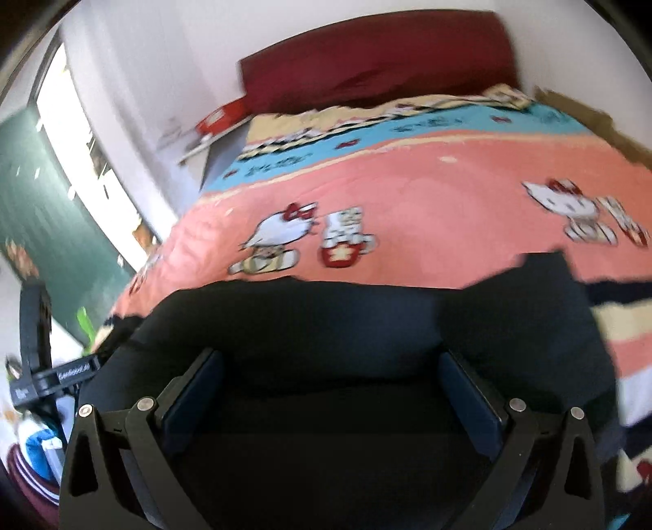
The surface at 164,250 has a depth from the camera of 581 mm.
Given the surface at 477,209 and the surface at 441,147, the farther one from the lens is the surface at 441,147.
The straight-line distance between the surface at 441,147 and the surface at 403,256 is 395 mm.
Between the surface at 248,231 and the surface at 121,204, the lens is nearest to the surface at 248,231.
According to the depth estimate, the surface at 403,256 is 317 mm from the camera.
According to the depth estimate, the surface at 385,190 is 440 mm from the camera.
